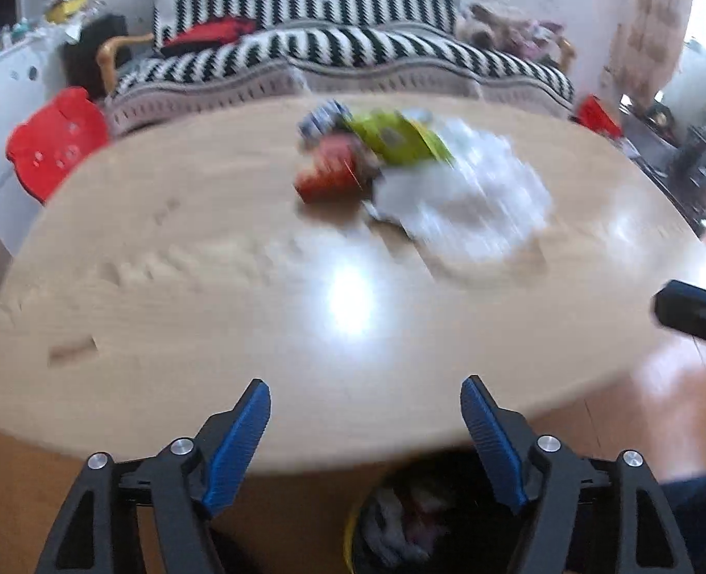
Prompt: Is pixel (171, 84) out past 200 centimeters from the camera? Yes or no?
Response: No

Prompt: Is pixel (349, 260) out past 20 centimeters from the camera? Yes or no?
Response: Yes

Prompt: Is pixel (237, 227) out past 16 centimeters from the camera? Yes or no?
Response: Yes

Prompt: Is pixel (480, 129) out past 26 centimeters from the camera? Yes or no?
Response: Yes

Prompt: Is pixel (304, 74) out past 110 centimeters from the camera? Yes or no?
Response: No

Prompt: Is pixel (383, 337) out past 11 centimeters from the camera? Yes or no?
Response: Yes

